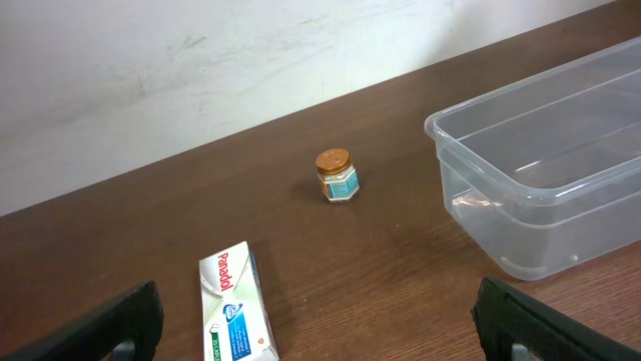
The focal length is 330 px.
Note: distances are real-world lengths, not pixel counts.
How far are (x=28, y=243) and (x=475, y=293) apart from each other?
61.5 cm

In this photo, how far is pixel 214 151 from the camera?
578 millimetres

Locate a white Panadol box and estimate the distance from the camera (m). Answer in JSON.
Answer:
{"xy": [233, 307], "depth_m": 0.266}

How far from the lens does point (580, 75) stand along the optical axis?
298 mm

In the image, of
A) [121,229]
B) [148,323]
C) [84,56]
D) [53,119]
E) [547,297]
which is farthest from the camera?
[53,119]

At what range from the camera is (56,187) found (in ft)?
1.941

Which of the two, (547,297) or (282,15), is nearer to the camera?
(547,297)

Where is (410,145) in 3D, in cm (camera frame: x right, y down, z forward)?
(11.8, -4.7, 43.6)

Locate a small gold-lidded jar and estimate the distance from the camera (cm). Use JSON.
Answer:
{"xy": [336, 175], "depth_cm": 36.2}

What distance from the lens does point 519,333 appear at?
0.075 meters

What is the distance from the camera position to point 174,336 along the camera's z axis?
0.292m

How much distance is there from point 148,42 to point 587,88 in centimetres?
58.1

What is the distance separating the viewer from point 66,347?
61mm

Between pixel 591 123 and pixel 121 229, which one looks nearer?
pixel 591 123

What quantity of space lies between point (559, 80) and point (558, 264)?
169mm

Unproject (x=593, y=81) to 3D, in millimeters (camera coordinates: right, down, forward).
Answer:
(258, -94, 305)

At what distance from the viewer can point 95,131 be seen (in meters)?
0.560

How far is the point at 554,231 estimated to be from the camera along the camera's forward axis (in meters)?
0.217

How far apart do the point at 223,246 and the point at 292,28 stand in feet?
1.257
